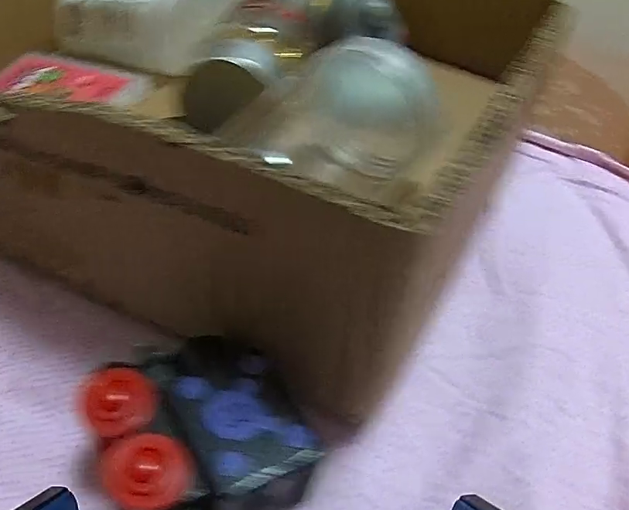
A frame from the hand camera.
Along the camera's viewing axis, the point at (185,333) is 17 cm out.
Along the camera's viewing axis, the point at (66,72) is 25 cm out.
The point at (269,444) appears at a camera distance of 13 cm.
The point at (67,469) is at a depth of 14 cm.
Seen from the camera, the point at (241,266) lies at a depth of 14 cm.
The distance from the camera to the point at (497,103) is 15 cm.
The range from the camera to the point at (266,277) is 13 cm.
